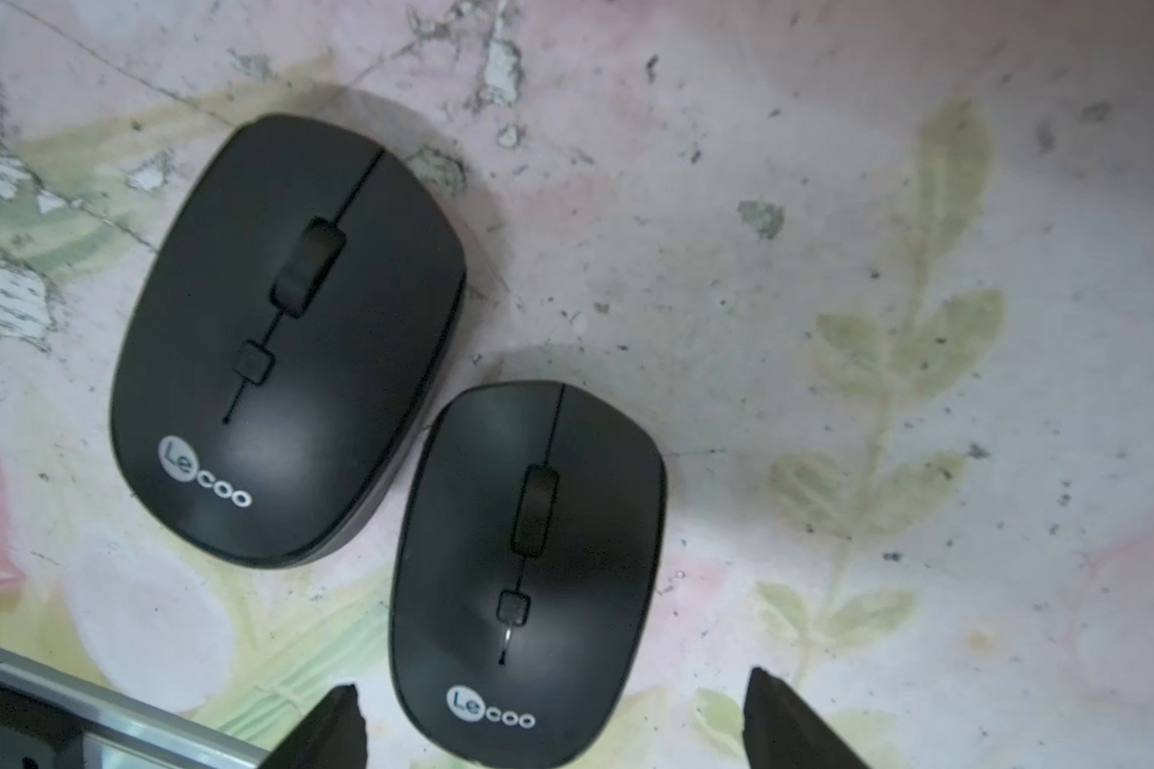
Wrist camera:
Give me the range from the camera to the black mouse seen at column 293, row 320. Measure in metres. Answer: 0.095 m
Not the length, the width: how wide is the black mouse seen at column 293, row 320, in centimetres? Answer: 5.7 cm
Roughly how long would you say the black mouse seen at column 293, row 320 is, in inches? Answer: 3.4 in
